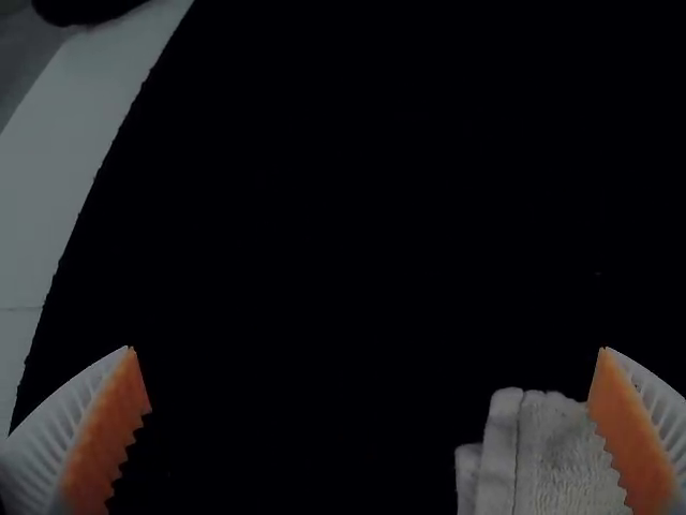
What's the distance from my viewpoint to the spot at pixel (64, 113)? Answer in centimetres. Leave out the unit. 49.0
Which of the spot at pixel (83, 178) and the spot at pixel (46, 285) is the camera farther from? spot at pixel (83, 178)
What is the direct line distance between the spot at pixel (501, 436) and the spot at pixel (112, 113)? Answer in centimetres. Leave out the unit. 43.1
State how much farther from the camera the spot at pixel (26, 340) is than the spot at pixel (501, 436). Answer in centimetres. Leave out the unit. 10.3
